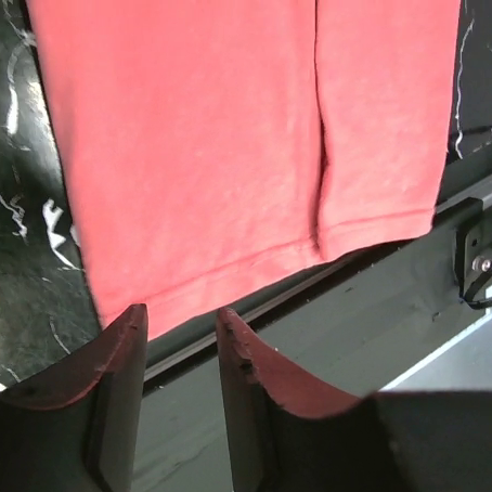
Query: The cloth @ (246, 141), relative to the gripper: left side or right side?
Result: Right.
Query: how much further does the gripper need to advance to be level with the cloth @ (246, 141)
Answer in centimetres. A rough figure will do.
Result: Roughly 11 centimetres.
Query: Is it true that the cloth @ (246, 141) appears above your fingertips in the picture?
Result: Yes.
